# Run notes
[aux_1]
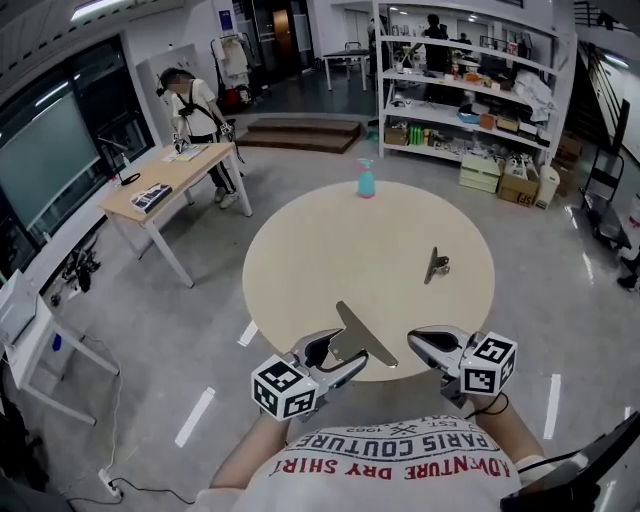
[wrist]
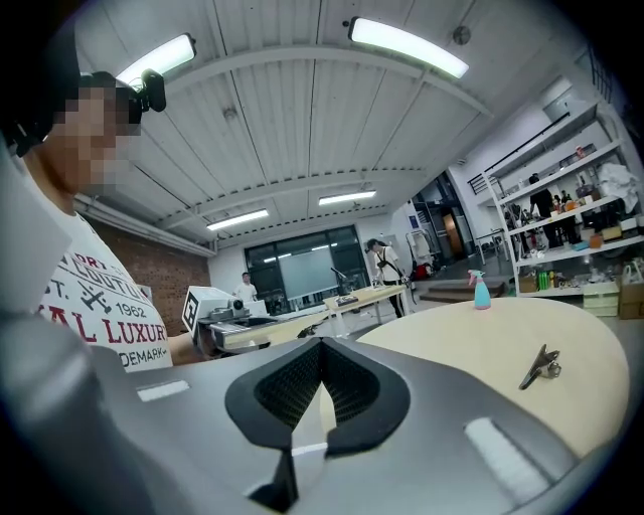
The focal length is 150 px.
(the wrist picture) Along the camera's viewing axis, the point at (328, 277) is 4.40 meters out.
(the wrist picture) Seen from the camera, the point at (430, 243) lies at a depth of 4.24 meters.
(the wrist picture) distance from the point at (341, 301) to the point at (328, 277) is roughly 2.63 meters
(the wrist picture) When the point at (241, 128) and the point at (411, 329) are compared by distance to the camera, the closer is the point at (411, 329).
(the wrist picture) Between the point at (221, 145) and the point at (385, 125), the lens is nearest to the point at (221, 145).
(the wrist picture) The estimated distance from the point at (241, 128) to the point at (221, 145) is 0.35 meters.
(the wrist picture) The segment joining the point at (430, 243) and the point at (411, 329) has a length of 4.73 meters.
